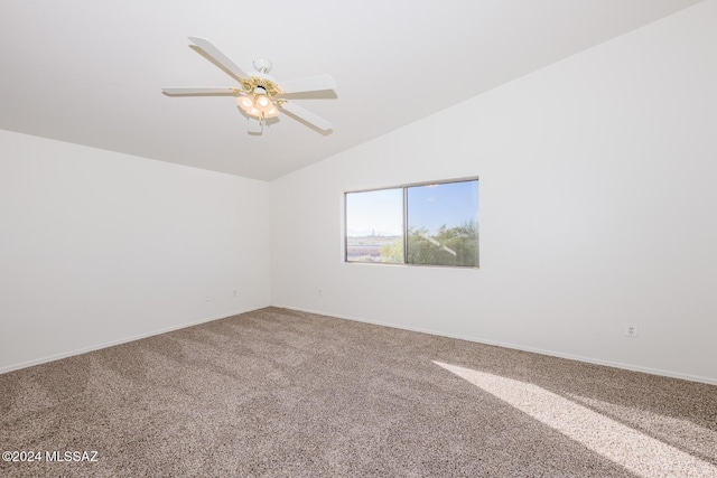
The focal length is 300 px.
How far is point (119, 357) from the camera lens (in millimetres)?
3154

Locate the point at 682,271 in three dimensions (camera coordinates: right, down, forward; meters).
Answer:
(2.80, 0.28, 2.57)

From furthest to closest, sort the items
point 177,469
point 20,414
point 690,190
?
point 690,190
point 20,414
point 177,469

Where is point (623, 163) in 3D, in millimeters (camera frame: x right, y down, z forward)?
(2452, -695, 2756)

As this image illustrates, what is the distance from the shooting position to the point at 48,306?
10.2 ft

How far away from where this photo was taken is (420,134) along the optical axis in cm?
389

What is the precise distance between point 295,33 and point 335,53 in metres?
0.38

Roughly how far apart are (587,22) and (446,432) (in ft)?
11.0

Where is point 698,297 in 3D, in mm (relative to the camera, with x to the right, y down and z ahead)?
(2879, 493, 2521)

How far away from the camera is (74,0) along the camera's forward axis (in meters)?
1.67

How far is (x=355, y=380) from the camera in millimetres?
2623

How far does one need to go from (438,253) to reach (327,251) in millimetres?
1765

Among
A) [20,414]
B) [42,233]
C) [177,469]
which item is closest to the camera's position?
[177,469]

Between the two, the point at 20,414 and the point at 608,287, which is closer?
the point at 20,414

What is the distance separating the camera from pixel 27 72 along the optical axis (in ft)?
6.93

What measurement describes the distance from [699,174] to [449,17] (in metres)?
2.46

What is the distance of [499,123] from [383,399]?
3.08 metres

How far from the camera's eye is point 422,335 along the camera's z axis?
12.5 ft

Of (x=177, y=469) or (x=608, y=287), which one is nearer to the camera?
(x=177, y=469)

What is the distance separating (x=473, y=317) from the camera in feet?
11.7

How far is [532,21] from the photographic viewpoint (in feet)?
7.81

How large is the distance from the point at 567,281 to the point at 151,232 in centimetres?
496

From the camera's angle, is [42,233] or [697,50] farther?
[42,233]
